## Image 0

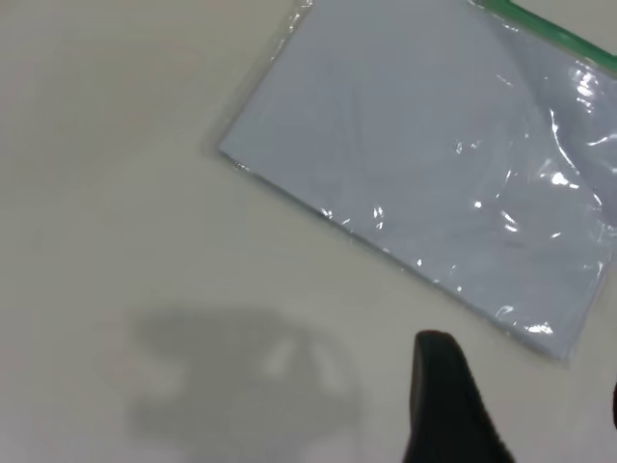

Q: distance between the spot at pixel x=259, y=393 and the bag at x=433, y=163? ~21.8 cm.
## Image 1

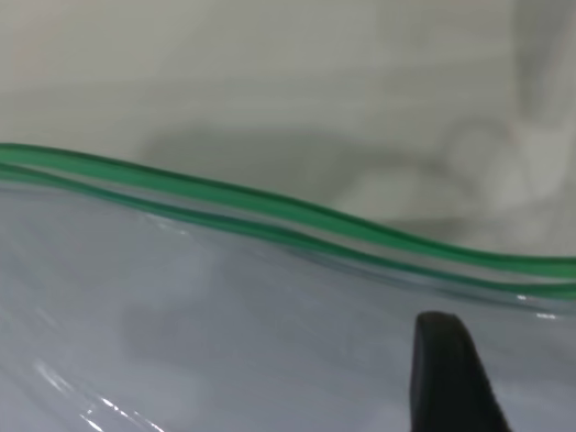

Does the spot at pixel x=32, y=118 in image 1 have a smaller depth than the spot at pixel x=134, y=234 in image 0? Yep.
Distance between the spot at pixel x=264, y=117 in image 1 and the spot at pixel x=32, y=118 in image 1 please ~10.1 cm.
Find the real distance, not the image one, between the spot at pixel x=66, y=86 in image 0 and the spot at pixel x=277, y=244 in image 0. ~19.5 cm.
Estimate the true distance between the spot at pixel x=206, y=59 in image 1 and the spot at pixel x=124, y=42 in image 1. ~3.6 cm.
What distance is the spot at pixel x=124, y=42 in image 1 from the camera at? ~30.2 cm.
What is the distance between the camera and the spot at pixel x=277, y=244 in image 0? ~44.3 cm.
